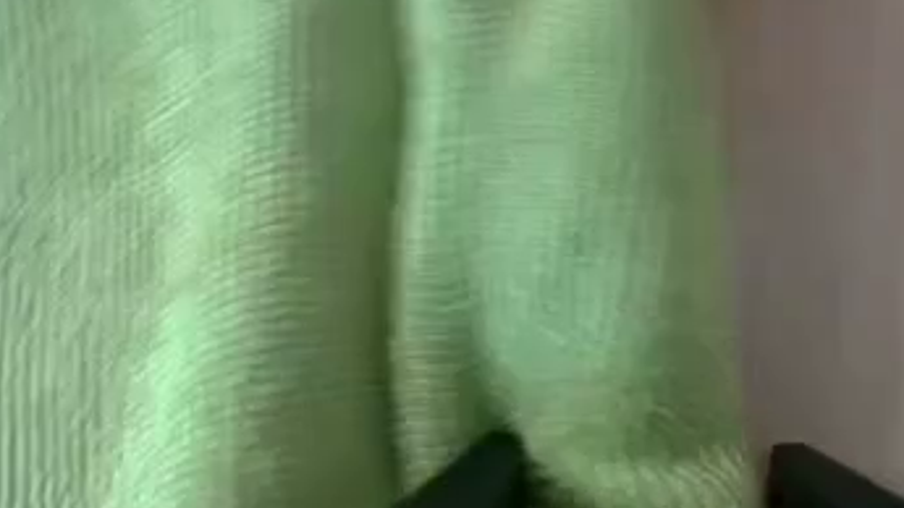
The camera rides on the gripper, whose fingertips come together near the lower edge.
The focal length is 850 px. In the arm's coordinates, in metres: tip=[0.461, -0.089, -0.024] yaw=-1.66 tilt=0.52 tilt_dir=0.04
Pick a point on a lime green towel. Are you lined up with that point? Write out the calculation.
Lime green towel: pixel (226, 171)
Where the gripper would land: (659, 485)
Offset right in the image ≈ -0.055 m
Offset up in the image ≈ 0.039 m
Image right, in the arm's axes = (cos(yaw), sin(yaw)) = (cos(-1.66), sin(-1.66)) = (-0.089, -0.996)
Image up, in the arm's axes = (-sin(yaw), cos(yaw)) = (0.996, -0.089)
Move = offset right · image right + offset up · image up = -0.055 · (-0.089, -0.996) + 0.039 · (0.996, -0.089) = (0.044, 0.051) m
New position = tip + move = (0.461, -0.089) + (0.044, 0.051) = (0.505, -0.038) m
Distance to move = √(0.044² + 0.051²) = 0.067 m
Lined up (within 0.02 m)? 0.067 ≥ 0.02, so no
